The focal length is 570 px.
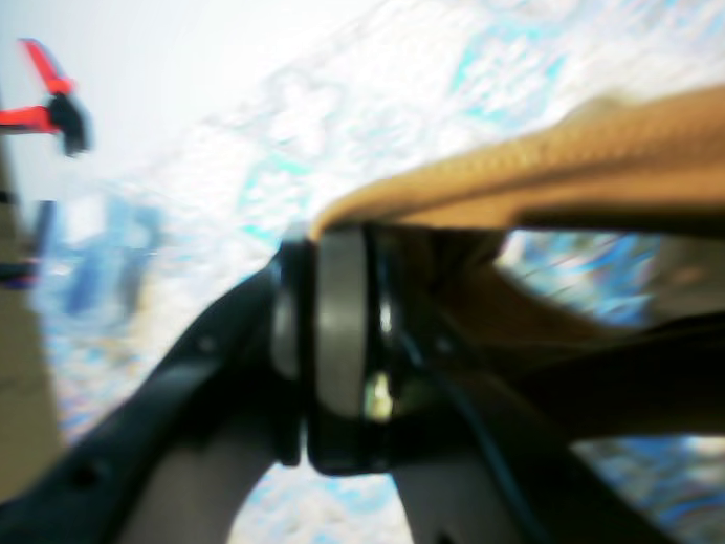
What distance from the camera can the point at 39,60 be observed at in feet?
2.684

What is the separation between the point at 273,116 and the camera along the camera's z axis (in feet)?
1.969

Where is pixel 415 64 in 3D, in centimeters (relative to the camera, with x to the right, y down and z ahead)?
(4.7, -18.8, 52.7)

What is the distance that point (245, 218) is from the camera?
1.997ft

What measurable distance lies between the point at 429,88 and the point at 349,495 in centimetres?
37.7

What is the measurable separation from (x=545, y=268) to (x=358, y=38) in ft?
0.957

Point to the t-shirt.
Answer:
(701, 151)

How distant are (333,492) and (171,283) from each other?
0.996ft

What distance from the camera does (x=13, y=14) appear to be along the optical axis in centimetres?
86.9

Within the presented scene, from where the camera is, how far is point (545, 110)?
0.469 metres

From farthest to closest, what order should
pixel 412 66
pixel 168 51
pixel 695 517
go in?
pixel 168 51
pixel 412 66
pixel 695 517

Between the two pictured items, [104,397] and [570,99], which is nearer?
[570,99]

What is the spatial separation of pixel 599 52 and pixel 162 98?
486mm

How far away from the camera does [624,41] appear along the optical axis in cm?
44.6

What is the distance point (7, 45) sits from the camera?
87.0cm

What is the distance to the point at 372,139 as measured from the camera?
0.541 meters

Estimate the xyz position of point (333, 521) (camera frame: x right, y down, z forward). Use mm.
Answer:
(-27, 234, 525)

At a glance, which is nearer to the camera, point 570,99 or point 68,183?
point 570,99
